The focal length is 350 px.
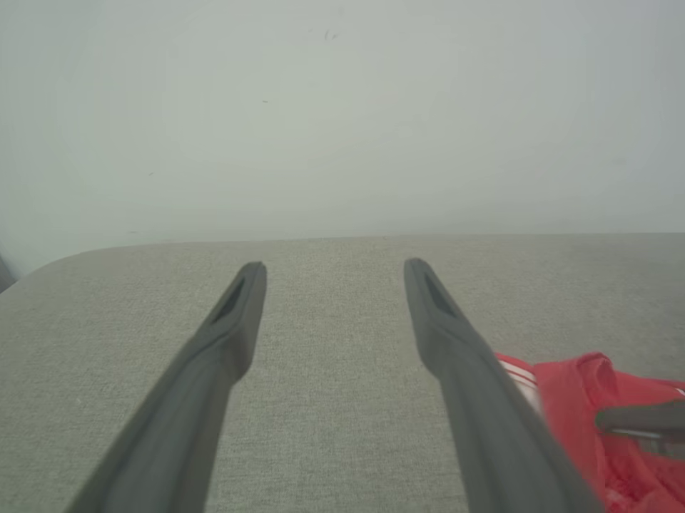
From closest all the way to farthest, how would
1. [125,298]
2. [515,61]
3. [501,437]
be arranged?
[501,437] < [125,298] < [515,61]

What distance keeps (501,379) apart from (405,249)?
39.6cm

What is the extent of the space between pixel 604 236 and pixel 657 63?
1.110ft

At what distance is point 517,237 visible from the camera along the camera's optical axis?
48.6 centimetres

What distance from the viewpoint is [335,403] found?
0.833 ft

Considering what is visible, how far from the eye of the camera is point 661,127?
59.6cm

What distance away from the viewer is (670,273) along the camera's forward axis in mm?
393

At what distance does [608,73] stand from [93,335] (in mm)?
804

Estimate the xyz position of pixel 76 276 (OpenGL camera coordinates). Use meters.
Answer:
(-0.320, -0.024, -0.423)

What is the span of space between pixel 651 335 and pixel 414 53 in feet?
1.568

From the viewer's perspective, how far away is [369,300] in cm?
35.3

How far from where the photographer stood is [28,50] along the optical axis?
50.6 cm

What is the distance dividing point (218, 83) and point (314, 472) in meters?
0.547

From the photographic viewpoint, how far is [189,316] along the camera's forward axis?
0.338 m

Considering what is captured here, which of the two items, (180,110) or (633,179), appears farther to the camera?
(633,179)

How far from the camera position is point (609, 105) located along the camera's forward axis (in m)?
0.574

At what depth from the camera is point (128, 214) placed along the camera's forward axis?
65.0 cm

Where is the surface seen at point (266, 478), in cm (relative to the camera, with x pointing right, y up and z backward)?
(-4.5, -13.3, -21.2)

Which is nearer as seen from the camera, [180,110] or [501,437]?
[501,437]

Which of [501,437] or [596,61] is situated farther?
[596,61]

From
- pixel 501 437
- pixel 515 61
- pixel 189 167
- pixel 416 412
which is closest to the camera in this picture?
pixel 501 437

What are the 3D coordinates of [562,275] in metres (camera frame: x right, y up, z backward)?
(0.250, -0.021, -0.388)

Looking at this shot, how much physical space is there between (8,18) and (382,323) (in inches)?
27.11
